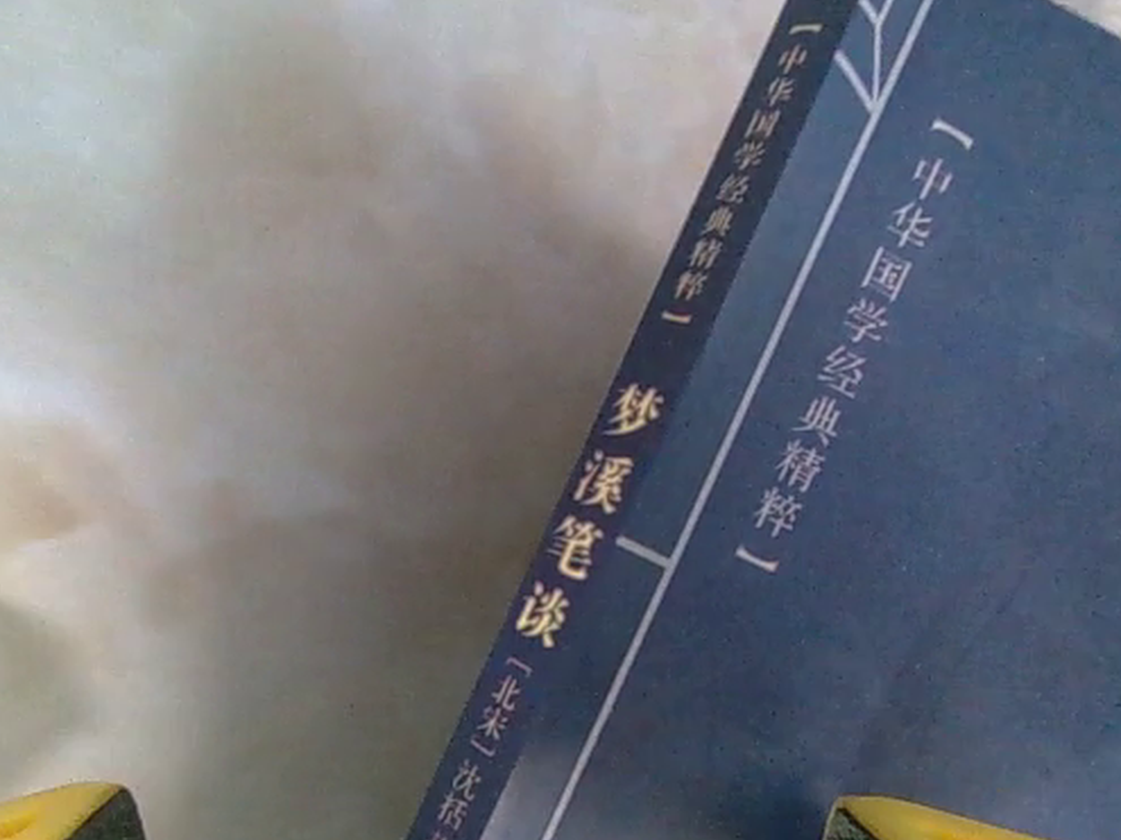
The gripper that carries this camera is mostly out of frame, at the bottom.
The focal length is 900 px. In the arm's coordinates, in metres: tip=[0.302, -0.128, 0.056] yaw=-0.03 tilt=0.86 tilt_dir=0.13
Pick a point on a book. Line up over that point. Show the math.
Book: at (879, 542)
Going straight down, the gripper lands at: (481, 835)
Error right in the picture ≈ 0.034 m
Error up in the picture ≈ 0.030 m
Picture right, in the arm's axes = (cos(yaw), sin(yaw)) = (cos(-0.03), sin(-0.03)) = (1.000, -0.030)
Picture up, in the arm's axes = (-sin(yaw), cos(yaw)) = (0.030, 1.000)
Move = error right × picture right + error up × picture up = 0.034 × (1.000, -0.030) + 0.030 × (0.030, 1.000) = (0.035, 0.029) m
Goal = tip + move = (0.302, -0.128) + (0.035, 0.029) = (0.337, -0.099) m
Length of the move = √(0.035² + 0.029²) = 0.045 m
Lined up before moving (within 0.02 m)? 0.045 ≥ 0.02, so no
